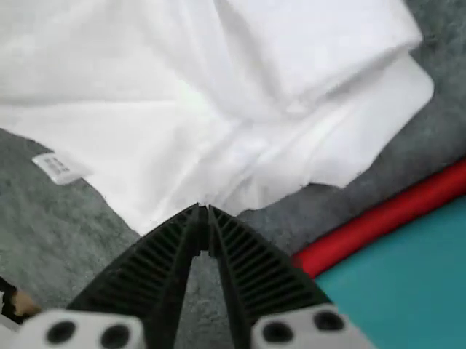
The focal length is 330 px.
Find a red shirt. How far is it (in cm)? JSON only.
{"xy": [378, 218], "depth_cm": 16.0}
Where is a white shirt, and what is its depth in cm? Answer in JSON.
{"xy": [218, 94], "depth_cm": 13.5}
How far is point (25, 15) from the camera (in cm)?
13.7
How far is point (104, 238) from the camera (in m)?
0.20
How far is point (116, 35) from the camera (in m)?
0.14
